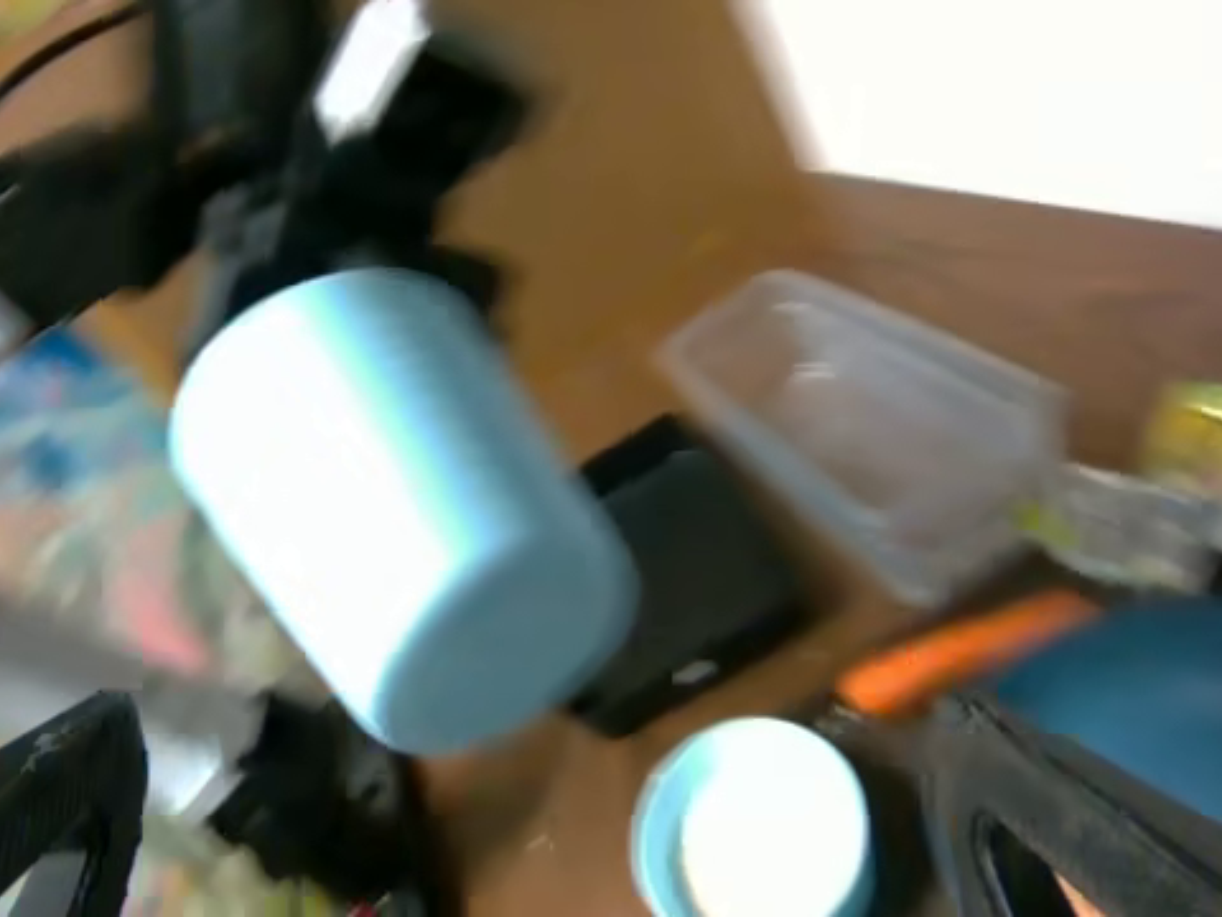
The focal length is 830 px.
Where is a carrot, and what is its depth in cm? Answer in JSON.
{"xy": [958, 655], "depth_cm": 44.6}
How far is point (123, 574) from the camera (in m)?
1.041
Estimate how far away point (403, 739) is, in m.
0.148
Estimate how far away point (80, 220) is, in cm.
28.6
